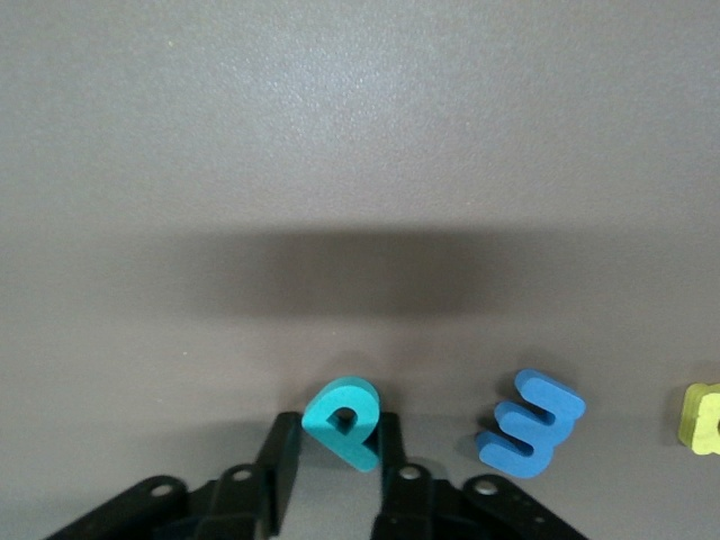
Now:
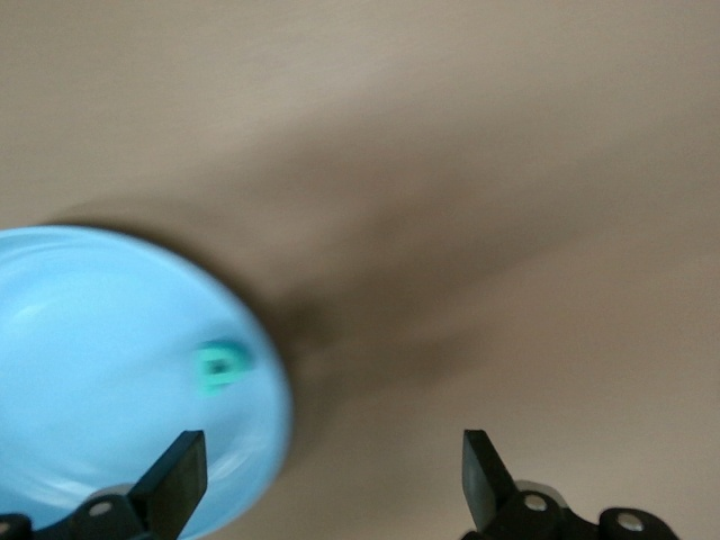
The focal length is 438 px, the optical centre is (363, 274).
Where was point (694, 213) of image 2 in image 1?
[491, 51]
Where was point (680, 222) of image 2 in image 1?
[462, 57]
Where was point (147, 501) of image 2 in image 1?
on the gripper
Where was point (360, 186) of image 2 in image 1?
out of view
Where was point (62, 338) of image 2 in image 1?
out of view
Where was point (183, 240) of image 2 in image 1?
out of view
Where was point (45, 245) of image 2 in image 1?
out of view
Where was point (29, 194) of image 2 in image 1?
out of view
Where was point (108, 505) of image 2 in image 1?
on the gripper
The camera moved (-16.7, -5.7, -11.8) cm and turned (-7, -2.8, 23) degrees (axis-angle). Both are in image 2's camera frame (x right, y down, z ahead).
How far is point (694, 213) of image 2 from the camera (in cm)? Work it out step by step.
Match in image 1: (491, 51)
Lens distortion: small
Without the rotation = (491, 51) rotated by (7, 2.8, -23) degrees = (407, -64)
Shift in x = 407 - 694 = -287 px
Pixels from centre = 407 - 363 = 44 px
Depth = (focal length × move right - pixels from centre × move ahead) / shift = (438 × (-16.7) - 44 × (-11.8)) / (-287) = (-7314.6 - (-519.2)) / (-287) = -6795.4 / (-287) = 23.7 cm
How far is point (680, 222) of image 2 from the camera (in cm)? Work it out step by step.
Match in image 1: (462, 57)
Lens distortion: small
Without the rotation = (462, 57) rotated by (7, 2.8, -23) degrees = (380, -44)
Shift in x = 380 - 680 = -300 px
Pixels from centre = 380 - 363 = 17 px
Depth = (focal length × move right - pixels from centre × move ahead) / shift = (438 × (-16.7) - 17 × (-11.8)) / (-300) = (-7314.6 - (-200.6)) / (-300) = -7114 / (-300) = 23.7 cm
